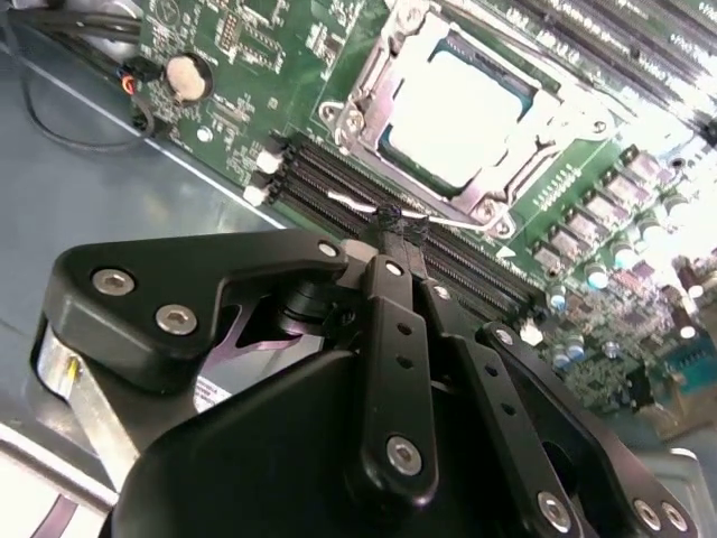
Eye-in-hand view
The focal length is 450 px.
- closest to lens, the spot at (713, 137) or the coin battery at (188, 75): the spot at (713, 137)
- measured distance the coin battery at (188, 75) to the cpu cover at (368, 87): 8.6 cm
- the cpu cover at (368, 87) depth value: 18.0 cm
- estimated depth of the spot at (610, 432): 9.6 cm
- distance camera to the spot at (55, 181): 18.9 cm
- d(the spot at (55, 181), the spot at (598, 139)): 22.2 cm
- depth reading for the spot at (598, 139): 16.7 cm
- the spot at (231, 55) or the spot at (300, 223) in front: the spot at (231, 55)
